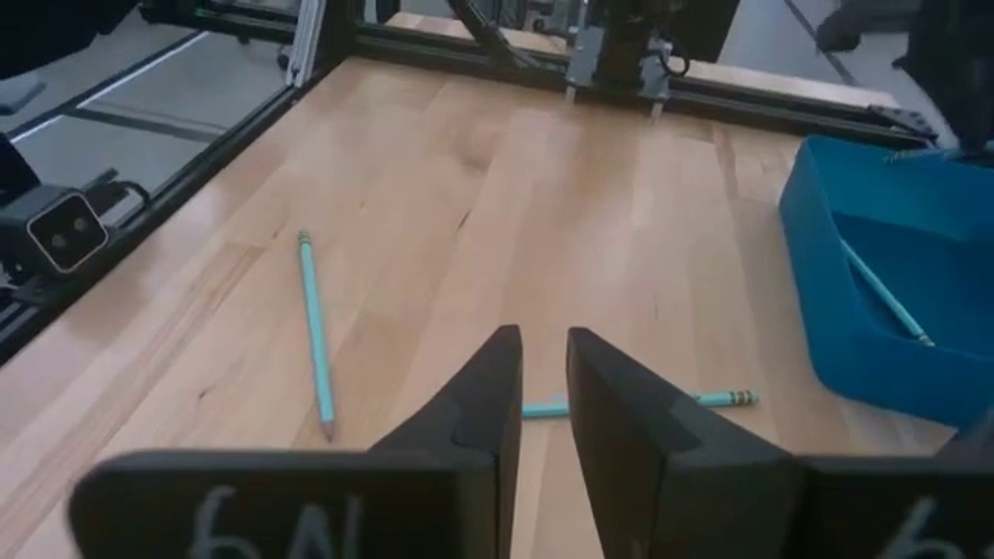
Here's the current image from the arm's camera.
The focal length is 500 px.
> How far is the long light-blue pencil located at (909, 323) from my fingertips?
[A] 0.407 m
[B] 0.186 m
[A] 0.407 m
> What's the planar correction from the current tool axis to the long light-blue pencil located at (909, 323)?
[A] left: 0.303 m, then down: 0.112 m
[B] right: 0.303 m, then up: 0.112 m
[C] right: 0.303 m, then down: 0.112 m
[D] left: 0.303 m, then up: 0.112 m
[C] right: 0.303 m, then down: 0.112 m
